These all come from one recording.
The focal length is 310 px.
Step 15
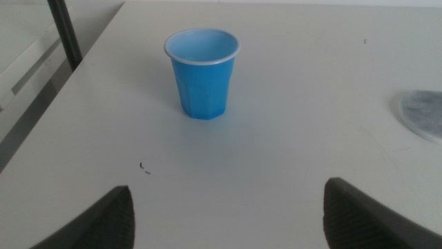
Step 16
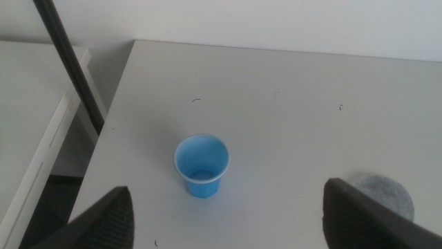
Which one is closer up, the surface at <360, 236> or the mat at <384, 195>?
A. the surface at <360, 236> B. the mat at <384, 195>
A
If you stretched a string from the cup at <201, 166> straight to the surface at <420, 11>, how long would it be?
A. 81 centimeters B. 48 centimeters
B
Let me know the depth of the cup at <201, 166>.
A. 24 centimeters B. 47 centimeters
B
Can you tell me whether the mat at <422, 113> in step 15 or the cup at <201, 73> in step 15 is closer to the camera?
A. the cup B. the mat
A
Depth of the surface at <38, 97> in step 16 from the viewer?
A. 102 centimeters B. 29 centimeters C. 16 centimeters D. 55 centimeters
D
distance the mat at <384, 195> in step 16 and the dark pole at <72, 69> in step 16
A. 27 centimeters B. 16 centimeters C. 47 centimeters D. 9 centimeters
C
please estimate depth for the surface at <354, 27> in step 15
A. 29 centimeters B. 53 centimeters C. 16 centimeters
B
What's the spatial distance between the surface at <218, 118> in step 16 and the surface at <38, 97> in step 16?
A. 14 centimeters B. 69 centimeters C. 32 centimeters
C
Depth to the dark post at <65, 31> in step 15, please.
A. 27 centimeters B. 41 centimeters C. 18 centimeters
B
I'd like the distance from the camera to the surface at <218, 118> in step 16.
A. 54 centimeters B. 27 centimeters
A
